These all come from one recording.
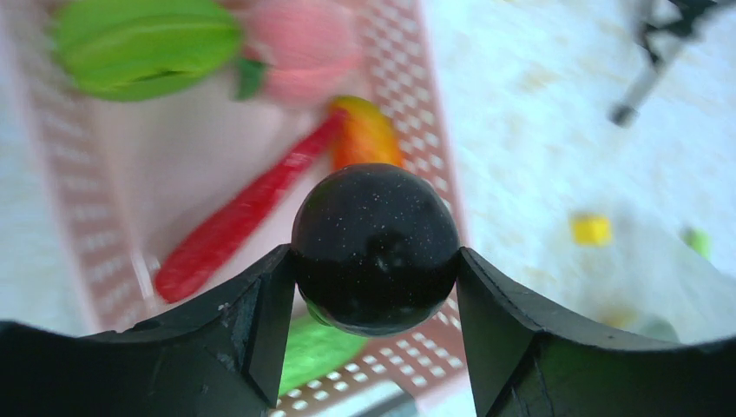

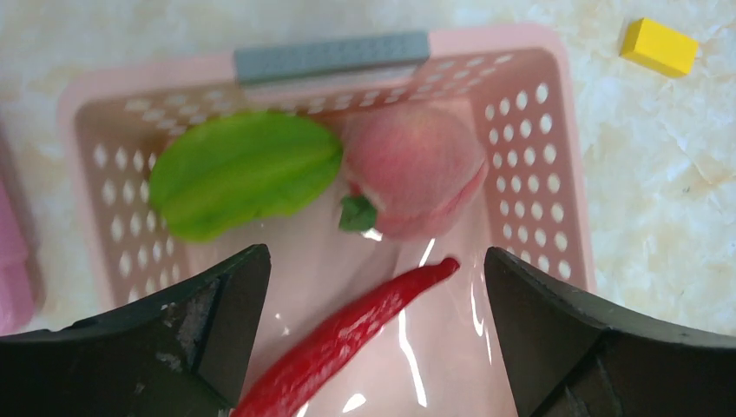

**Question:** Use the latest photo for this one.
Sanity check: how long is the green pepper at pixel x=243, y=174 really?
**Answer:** Approximately 9.8 cm.

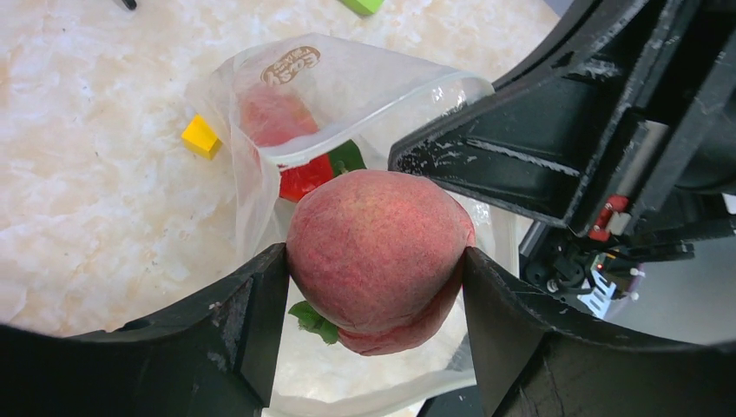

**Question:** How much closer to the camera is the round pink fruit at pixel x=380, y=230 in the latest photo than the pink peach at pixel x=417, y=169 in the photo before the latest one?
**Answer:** 5.0 cm.

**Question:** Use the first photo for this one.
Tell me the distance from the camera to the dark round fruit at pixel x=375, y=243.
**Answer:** Approximately 11.7 cm.

